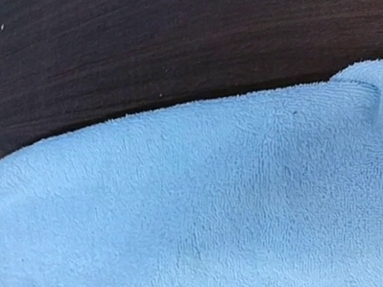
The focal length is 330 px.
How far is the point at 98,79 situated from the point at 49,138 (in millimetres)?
57

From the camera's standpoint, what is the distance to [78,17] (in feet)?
0.816

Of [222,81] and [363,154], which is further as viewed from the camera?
[222,81]

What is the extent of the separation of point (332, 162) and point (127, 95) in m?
0.139

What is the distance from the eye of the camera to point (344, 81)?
0.519 ft

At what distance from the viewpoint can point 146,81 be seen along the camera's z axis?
0.215 metres

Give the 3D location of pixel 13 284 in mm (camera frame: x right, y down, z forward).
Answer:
(-157, 124, 239)

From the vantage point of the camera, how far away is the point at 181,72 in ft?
0.679

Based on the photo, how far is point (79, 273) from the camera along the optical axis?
21.4 cm

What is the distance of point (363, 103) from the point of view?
0.152m

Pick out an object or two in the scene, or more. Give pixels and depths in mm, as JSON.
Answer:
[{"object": "cloth", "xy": [206, 211], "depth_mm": 180}]

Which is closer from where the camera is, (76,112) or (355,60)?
(355,60)

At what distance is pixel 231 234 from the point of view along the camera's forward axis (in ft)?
0.569

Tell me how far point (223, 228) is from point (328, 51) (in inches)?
4.68

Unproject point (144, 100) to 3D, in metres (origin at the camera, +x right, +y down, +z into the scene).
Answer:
(-0.031, -0.029, 0.214)

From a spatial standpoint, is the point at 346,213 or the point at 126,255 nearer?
the point at 346,213

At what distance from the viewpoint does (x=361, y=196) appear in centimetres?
15.0

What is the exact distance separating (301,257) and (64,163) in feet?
0.538
